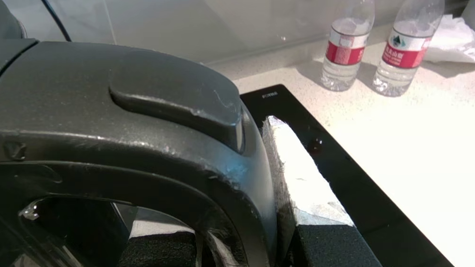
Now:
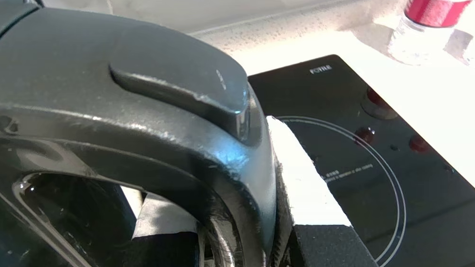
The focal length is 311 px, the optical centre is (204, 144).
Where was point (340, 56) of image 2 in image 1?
[285, 85]
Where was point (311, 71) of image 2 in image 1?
[263, 96]
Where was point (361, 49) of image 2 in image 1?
[301, 80]
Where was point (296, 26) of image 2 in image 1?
[253, 64]
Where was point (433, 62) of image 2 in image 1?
[353, 88]
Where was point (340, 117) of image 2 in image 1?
hidden
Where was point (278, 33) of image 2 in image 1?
[240, 69]
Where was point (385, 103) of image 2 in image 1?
[313, 118]
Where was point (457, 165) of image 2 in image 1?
[356, 157]
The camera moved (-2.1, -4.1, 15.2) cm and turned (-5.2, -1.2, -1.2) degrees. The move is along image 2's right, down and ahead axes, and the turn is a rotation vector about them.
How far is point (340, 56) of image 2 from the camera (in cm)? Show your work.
Match in image 1: (285, 85)
Lens distortion: small
Corrected for the turn = (285, 85) rotated by (5.2, 1.2, 1.2) degrees = (295, 57)
Shift in x = 295 - 340 = -45 px
Pixels from centre = 295 - 204 = 91 px
Depth = (focal length × move right - pixels from centre × move ahead) / shift = (311 × (-2.1) - 91 × 15.2) / (-45) = (-653.1 - 1383.2) / (-45) = -2036.3 / (-45) = 45.3 cm
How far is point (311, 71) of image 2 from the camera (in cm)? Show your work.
Match in image 1: (263, 96)
Lens distortion: small
Corrected for the turn = (263, 96) rotated by (5.2, 1.2, 1.2) degrees = (272, 68)
Shift in x = 272 - 311 = -39 px
Pixels from centre = 272 - 204 = 68 px
Depth = (focal length × move right - pixels from centre × move ahead) / shift = (311 × (-2.1) - 68 × 15.2) / (-39) = (-653.1 - 1033.6) / (-39) = -1686.7 / (-39) = 43.2 cm
